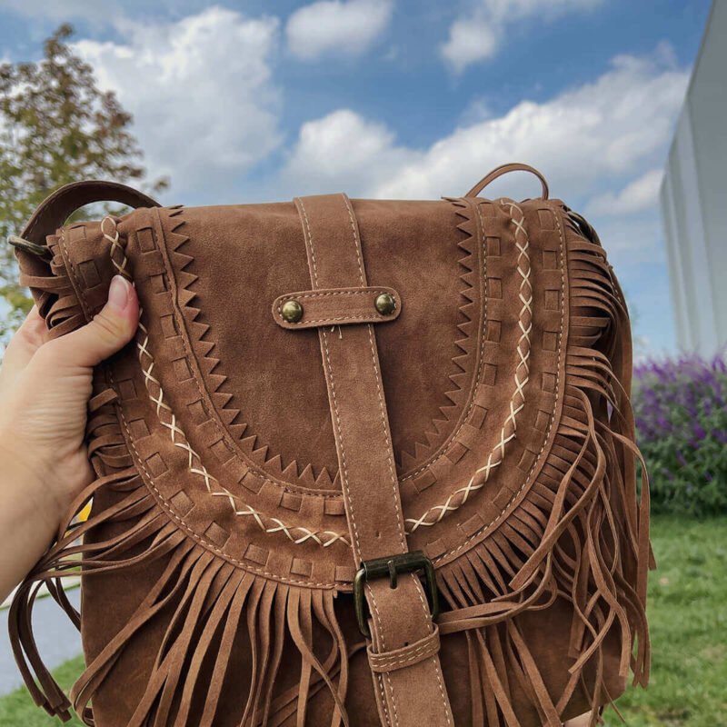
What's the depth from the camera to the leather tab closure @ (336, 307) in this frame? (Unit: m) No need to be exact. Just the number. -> 0.50
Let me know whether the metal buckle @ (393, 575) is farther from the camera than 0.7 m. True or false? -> false
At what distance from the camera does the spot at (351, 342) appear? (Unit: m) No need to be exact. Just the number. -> 0.50
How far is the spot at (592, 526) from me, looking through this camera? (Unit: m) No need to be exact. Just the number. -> 0.51
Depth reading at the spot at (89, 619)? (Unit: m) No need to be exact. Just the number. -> 0.48
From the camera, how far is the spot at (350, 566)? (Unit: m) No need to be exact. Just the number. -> 0.49
